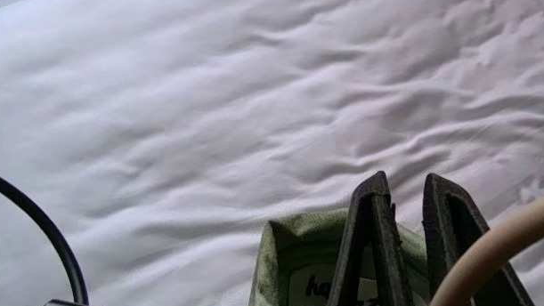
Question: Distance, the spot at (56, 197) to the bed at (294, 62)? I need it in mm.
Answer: 286

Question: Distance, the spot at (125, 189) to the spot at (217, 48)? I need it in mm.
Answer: 195

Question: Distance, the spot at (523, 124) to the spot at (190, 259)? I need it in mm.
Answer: 384

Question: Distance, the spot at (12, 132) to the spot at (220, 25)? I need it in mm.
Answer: 249

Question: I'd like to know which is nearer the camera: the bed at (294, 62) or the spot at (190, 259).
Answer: spot at (190, 259)

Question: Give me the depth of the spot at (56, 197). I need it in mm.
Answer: 594

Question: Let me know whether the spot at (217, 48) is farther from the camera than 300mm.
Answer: yes

